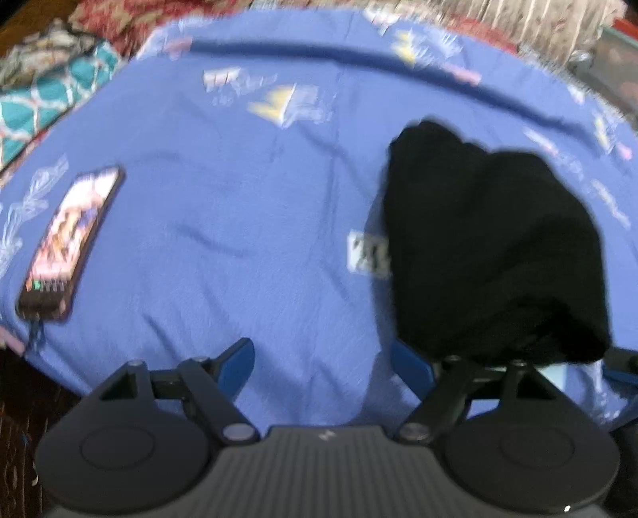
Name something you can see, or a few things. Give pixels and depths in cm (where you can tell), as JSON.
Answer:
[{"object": "blue bedsheet", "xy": [239, 199], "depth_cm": 22.3}, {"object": "black pants", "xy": [495, 247], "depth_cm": 14.5}, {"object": "phone", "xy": [69, 243]}]

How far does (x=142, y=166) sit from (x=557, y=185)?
0.398 m

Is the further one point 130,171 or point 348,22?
point 348,22

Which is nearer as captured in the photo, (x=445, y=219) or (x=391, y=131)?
(x=445, y=219)

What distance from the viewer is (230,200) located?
22.0cm

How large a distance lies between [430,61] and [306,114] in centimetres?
35.3

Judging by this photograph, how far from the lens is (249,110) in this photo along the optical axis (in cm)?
31.1

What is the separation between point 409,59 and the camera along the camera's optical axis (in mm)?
447

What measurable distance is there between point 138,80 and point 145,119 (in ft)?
0.705

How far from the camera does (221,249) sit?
190mm

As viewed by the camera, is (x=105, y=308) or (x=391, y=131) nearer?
(x=105, y=308)

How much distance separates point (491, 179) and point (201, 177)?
240mm

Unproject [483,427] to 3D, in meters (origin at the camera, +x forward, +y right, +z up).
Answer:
(0.054, 0.036, -0.035)

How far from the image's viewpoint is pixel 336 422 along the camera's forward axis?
153 millimetres

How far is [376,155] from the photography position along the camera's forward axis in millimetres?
288

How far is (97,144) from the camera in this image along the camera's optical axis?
261 mm

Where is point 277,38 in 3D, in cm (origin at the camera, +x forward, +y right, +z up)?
(44.8, -9.7, 47.1)

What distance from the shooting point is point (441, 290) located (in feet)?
0.470
